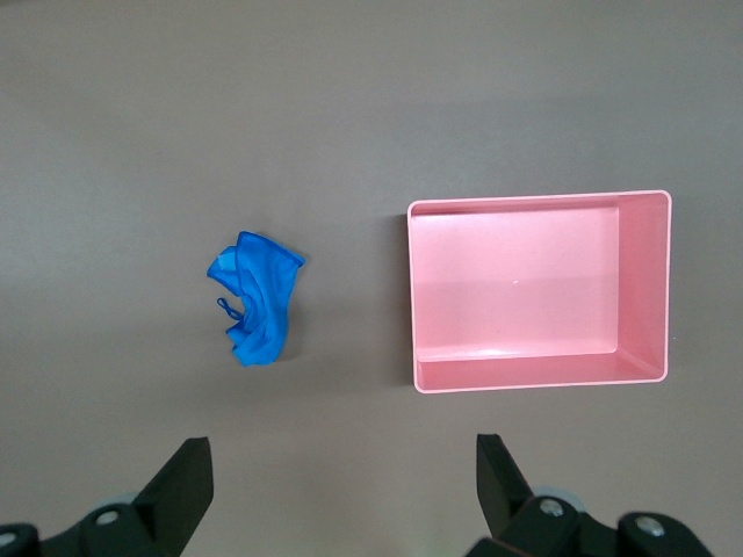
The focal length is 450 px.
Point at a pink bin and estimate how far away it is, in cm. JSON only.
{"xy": [656, 291], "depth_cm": 57.3}
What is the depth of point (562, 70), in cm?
61.3
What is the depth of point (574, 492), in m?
0.69
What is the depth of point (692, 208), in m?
0.63
